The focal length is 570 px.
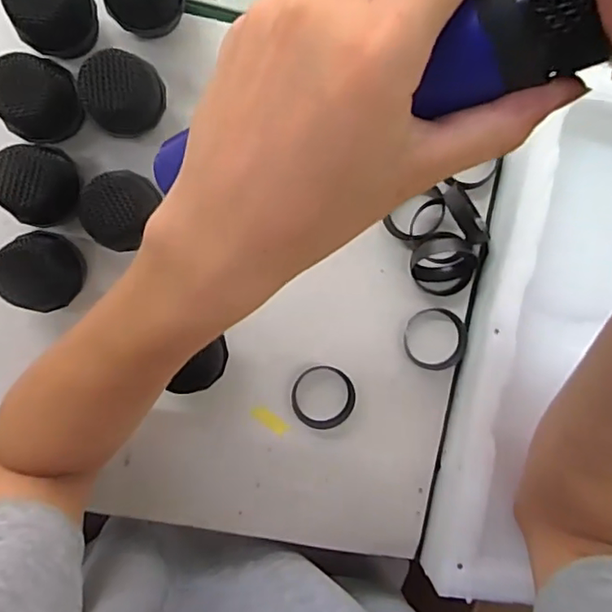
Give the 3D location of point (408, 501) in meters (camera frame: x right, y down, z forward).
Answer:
(0.074, 0.142, 0.416)

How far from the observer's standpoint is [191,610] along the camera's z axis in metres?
0.404

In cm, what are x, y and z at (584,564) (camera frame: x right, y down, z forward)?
(15.5, 14.4, 31.8)

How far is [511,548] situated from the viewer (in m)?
0.387

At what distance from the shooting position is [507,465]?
0.385m

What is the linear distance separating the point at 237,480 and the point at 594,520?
0.228m

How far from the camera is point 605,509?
0.301 metres

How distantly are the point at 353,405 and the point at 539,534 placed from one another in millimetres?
142

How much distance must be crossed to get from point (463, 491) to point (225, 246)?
10.74 inches

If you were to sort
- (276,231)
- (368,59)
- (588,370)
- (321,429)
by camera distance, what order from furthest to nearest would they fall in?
(321,429), (588,370), (276,231), (368,59)

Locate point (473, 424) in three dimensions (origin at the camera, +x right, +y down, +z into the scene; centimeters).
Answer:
(11.0, 7.8, 37.5)

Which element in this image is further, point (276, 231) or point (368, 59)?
point (276, 231)

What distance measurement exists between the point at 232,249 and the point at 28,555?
0.630 feet

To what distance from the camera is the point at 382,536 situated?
41.8 cm

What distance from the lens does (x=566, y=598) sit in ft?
1.011

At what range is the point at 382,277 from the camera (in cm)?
40.3

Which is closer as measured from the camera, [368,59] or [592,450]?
[368,59]

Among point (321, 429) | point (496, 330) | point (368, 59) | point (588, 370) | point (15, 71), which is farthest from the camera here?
point (321, 429)

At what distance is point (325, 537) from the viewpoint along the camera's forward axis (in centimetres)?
41.3

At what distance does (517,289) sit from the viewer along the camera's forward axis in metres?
0.366

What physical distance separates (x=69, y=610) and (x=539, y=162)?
0.360 metres

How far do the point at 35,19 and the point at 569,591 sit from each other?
435 mm
